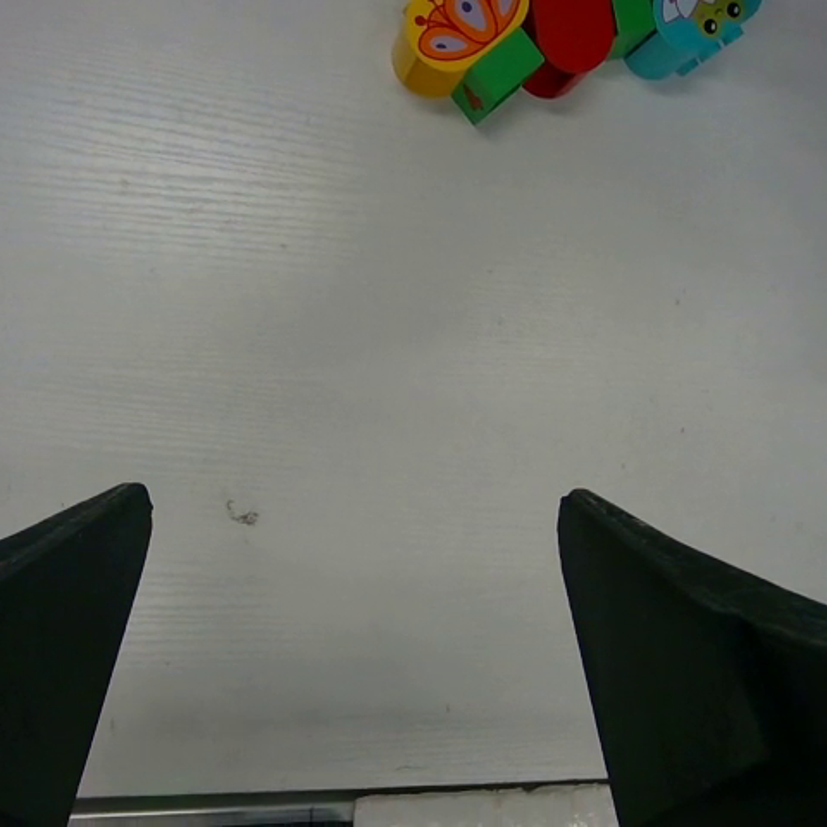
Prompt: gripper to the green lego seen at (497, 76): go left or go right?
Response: Right

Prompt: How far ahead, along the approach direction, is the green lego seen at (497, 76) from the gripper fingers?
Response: 9.0 in

